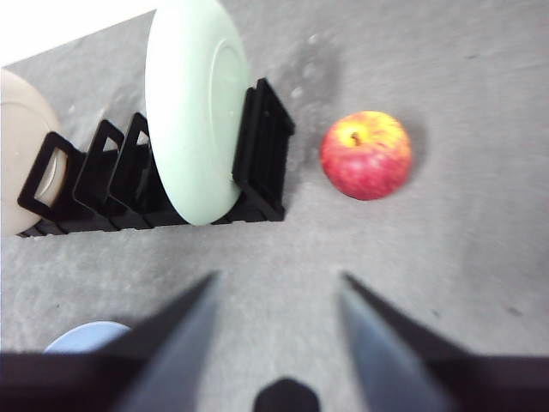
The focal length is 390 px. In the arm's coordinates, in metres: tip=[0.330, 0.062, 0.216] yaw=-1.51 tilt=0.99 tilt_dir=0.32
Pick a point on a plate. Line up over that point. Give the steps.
Plate: at (197, 72)
Going straight down, the gripper lands at: (377, 374)
Offset right in the picture ~ -0.070 m
Offset up in the picture ~ 0.167 m
Picture right, in the arm's axes = (cos(yaw), sin(yaw)) = (cos(-1.51), sin(-1.51)) = (0.061, -0.998)
Picture up, in the arm's axes = (-sin(yaw), cos(yaw)) = (0.998, 0.061)
Move = offset right * picture right + offset up * picture up = -0.070 * (0.061, -0.998) + 0.167 * (0.998, 0.061) = (0.162, 0.080) m
Goal = tip + move = (0.330, 0.062) + (0.162, 0.080) = (0.492, 0.142) m
Distance to move = sqrt(0.162**2 + 0.080**2) = 0.181 m
Already lined up (within 0.02 m)? 0.181 >= 0.02, so no
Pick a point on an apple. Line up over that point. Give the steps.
Apple: at (364, 149)
Going straight down, the gripper lands at: (377, 374)
Offset right in the picture ~ 0.023 m (measured in the arm's xy plane; from this camera angle, the point appears left of the landing spot)
Offset up in the picture ~ 0.151 m
Picture right, in the arm's axes = (cos(yaw), sin(yaw)) = (cos(-1.51), sin(-1.51)) = (0.061, -0.998)
Picture up, in the arm's axes = (-sin(yaw), cos(yaw)) = (0.998, 0.061)
Move = offset right * picture right + offset up * picture up = 0.023 * (0.061, -0.998) + 0.151 * (0.998, 0.061) = (0.152, -0.014) m
Goal = tip + move = (0.330, 0.062) + (0.152, -0.014) = (0.482, 0.048) m
Distance to move = sqrt(0.152**2 + (-0.014)**2) = 0.153 m
Already lined up (within 0.02 m)? 0.153 >= 0.02, so no
